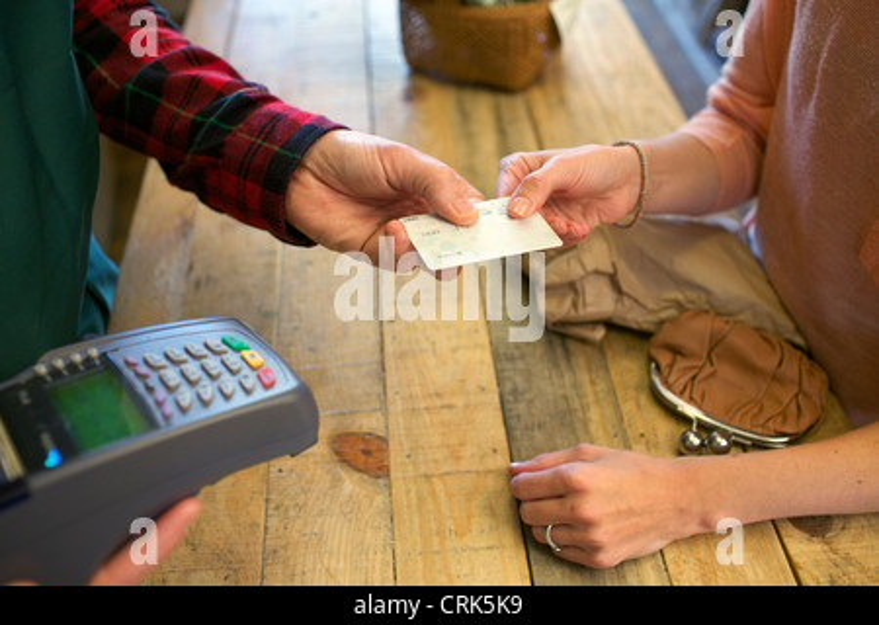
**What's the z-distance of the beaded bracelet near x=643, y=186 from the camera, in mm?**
797 mm

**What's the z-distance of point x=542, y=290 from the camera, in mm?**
807 mm

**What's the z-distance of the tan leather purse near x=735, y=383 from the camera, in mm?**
769 mm

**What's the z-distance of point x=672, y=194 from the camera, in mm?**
810 mm

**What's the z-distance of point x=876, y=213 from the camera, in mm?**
710 mm

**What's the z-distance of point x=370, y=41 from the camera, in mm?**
1098 mm

